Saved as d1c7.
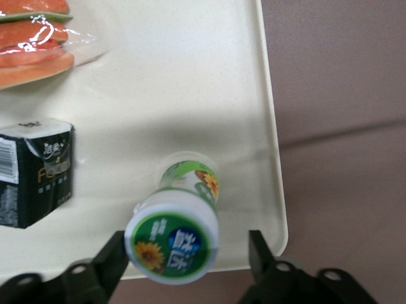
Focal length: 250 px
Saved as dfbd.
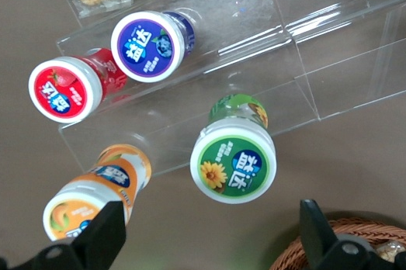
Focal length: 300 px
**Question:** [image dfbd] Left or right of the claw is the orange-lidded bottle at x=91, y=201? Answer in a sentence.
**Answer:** With respect to the fingers, the orange-lidded bottle at x=91, y=201 is located on the left.

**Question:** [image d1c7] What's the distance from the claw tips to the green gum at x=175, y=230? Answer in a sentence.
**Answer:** The separation between the fingertips and the green gum at x=175, y=230 measures 1.1 inches.

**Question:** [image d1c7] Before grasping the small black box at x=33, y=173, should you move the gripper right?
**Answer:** no

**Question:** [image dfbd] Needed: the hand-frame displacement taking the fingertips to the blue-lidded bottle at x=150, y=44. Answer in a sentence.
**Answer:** To bring the fingertips to the blue-lidded bottle at x=150, y=44, the gripper must move 2.2 inches left, 3.4 inches up and 3.4 inches forward.

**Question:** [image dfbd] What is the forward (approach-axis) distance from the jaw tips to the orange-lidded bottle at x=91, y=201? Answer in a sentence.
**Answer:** Only counting the approach direction, the orange-lidded bottle at x=91, y=201 is forward of the fingertip plane by 1.8 inches.

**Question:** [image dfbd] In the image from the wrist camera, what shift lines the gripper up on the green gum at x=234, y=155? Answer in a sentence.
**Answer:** You point straight at the green gum at x=234, y=155 after moving 0.4 inches right and 0.6 inches up.

